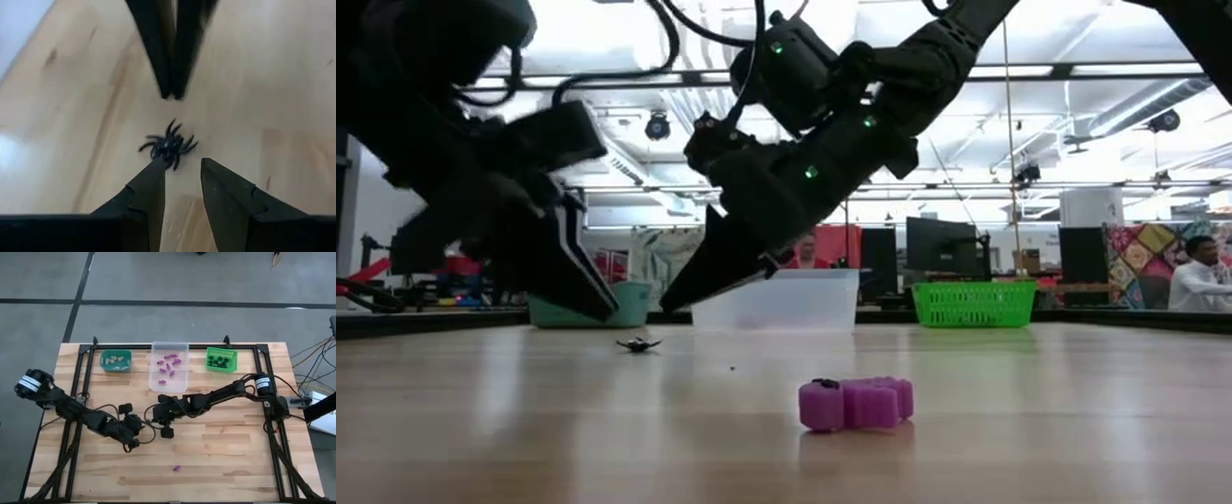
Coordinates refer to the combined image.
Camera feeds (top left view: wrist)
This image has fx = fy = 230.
**need distance the tiny black plastic spider located at 169,146 to the point at 177,157**
8 millimeters

**Looking at this photo, what's the depth of the tiny black plastic spider located at 169,146?
A) 92 millimeters
B) 60 millimeters
C) 141 millimeters
D) 39 millimeters**
C) 141 millimeters

**How far does the camera sit from the point at 177,157?
A) 223 millimeters
B) 85 millimeters
C) 138 millimeters**
C) 138 millimeters

**How far from the camera would you say the point at 256,101 is?
A) 291 millimeters
B) 579 millimeters
C) 147 millimeters
D) 1151 millimeters**
C) 147 millimeters

**nearer the camera? the point at 74,27 or the point at 321,135
A) the point at 321,135
B) the point at 74,27**
A) the point at 321,135

